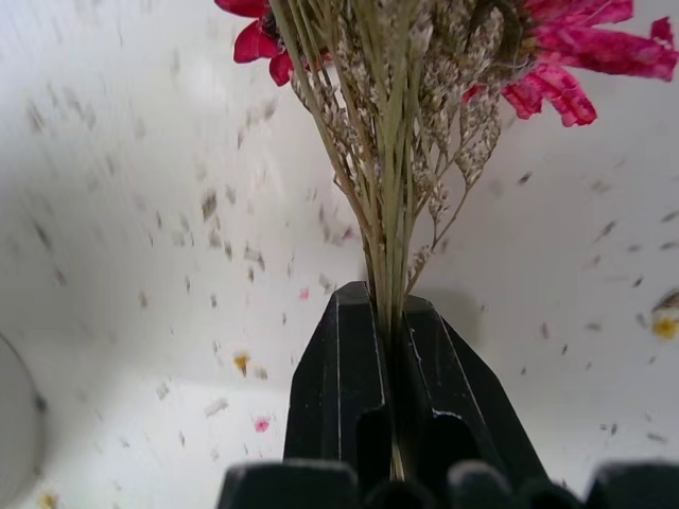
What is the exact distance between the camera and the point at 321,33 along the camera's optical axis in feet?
0.25

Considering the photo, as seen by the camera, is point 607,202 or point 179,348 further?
point 179,348

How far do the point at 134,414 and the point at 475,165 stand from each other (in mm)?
128

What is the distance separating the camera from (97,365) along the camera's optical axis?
0.14 meters

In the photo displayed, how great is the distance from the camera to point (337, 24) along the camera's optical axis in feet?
0.24

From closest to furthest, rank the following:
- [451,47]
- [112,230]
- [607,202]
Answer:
[451,47], [607,202], [112,230]

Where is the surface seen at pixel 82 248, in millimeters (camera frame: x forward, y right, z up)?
(130, -79, 2)

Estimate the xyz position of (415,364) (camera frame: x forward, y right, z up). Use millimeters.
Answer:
(69, 13, -18)

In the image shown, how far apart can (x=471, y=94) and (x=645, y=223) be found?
0.212ft

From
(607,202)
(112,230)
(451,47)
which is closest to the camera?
(451,47)

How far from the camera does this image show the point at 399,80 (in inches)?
2.83

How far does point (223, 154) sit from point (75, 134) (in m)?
0.05

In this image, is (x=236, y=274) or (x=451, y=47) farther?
(x=236, y=274)

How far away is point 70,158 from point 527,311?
14.2 cm

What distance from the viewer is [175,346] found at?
0.13m

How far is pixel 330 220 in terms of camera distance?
120mm

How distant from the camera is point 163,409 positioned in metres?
0.13

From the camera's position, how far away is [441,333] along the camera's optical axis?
74mm

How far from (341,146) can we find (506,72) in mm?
36

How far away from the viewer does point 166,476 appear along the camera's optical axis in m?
0.14

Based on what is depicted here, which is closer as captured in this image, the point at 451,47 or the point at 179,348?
the point at 451,47

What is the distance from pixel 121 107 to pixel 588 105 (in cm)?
12.4

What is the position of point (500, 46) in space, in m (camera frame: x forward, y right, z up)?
(0.077, 0.031, 0.039)
